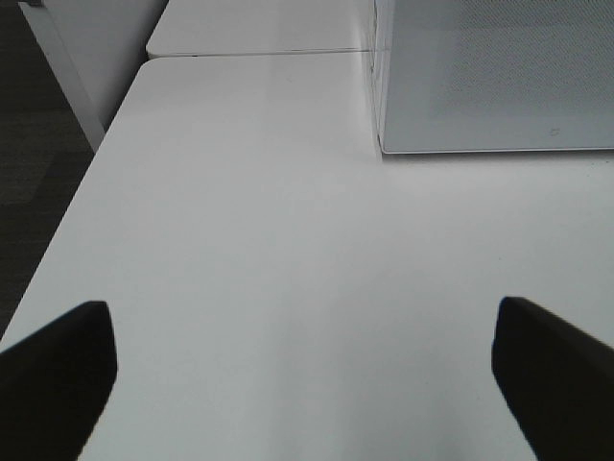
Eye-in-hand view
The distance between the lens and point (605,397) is 82 millimetres.
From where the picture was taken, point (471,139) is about 511 millimetres away.
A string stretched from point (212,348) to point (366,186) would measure 235 millimetres.
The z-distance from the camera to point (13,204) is 1705 millimetres.
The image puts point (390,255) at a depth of 455 millimetres.
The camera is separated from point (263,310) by 426 millimetres.
